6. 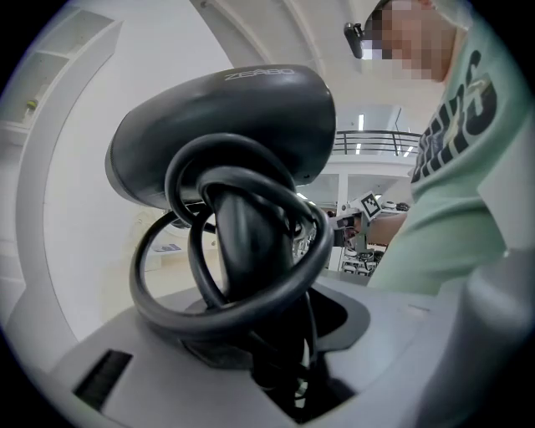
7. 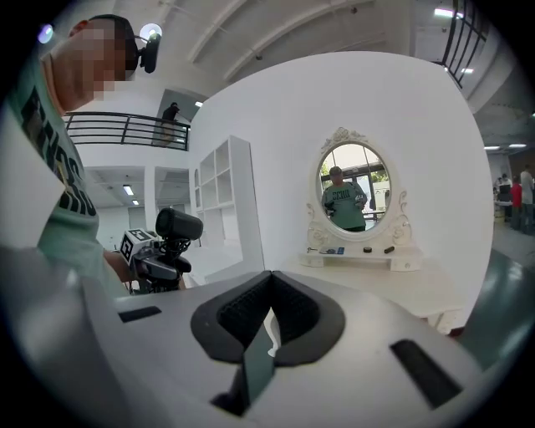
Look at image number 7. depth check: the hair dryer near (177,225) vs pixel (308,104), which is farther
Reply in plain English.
Pixel (308,104).

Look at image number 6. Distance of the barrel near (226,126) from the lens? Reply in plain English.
It's roughly 64 millimetres from the lens.

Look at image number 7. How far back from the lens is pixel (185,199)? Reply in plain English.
About 3576 millimetres from the camera.

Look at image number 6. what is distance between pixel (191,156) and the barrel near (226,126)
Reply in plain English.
The distance is about 27 millimetres.

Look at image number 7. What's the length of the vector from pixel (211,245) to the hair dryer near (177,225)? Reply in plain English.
I get 1454 millimetres.

